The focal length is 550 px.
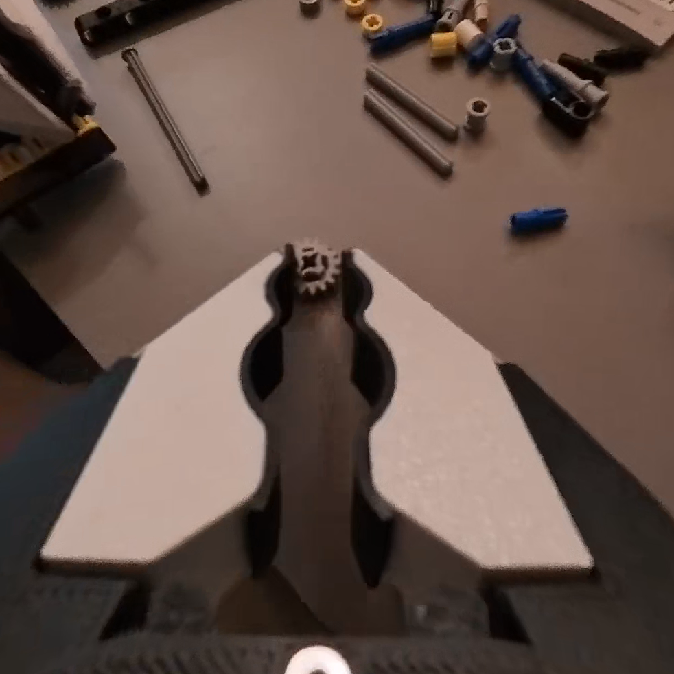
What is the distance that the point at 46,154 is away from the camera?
157mm

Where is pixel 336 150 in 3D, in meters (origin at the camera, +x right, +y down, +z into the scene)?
(-0.001, -0.061, 0.175)

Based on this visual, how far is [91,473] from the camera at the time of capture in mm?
74

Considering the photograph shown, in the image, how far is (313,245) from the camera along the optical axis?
0.519 feet

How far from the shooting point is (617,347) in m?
0.150

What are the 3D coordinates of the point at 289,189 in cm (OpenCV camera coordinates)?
(-1.5, -4.7, 17.1)

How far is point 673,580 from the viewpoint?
6.5 centimetres

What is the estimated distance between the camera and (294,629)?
0.446 feet

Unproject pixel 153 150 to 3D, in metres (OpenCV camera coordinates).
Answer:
(-0.061, -0.063, 0.178)

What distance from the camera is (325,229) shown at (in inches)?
6.53

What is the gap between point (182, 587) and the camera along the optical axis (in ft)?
0.204

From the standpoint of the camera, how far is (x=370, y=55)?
0.187m
